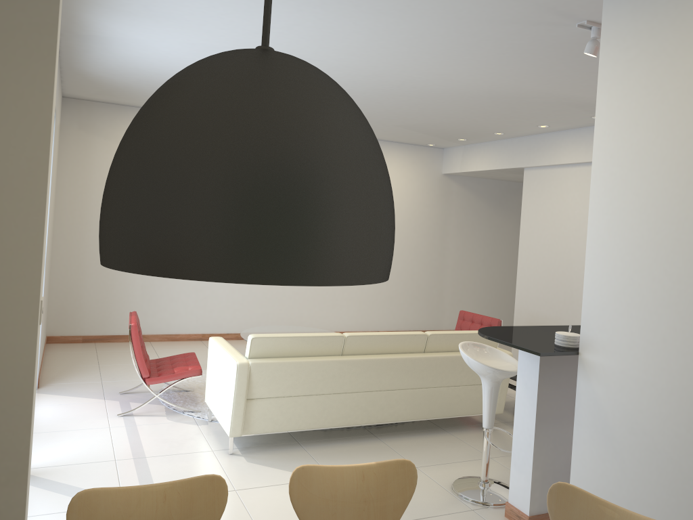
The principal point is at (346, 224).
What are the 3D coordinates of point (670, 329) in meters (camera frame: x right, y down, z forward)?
(1.48, 0.48, 2.74)

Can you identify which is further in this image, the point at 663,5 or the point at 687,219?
the point at 663,5

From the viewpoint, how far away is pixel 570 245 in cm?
759

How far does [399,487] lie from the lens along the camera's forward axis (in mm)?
2341

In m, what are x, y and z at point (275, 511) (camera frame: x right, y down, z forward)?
(-0.44, 1.78, 3.71)

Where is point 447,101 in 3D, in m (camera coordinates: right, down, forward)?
(1.09, -1.32, 6.44)

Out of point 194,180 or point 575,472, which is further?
point 575,472

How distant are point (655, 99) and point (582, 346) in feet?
4.28

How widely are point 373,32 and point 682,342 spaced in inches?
111

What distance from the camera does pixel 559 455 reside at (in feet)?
12.3

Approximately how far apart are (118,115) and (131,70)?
7.13 feet

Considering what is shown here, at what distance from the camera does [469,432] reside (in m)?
5.41

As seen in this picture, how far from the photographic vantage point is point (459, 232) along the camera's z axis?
34.0 ft

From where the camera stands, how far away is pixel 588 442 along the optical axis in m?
3.12

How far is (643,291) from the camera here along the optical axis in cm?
288

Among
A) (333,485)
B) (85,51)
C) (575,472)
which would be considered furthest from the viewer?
(85,51)

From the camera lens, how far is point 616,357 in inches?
118

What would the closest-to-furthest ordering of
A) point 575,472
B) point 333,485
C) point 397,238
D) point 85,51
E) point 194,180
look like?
1. point 194,180
2. point 333,485
3. point 575,472
4. point 85,51
5. point 397,238

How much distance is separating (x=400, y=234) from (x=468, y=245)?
54.0 inches

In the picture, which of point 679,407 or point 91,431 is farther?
point 91,431

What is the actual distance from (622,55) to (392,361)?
2.92m

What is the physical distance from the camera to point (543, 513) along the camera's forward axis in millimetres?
3722

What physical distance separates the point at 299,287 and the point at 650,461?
672 centimetres
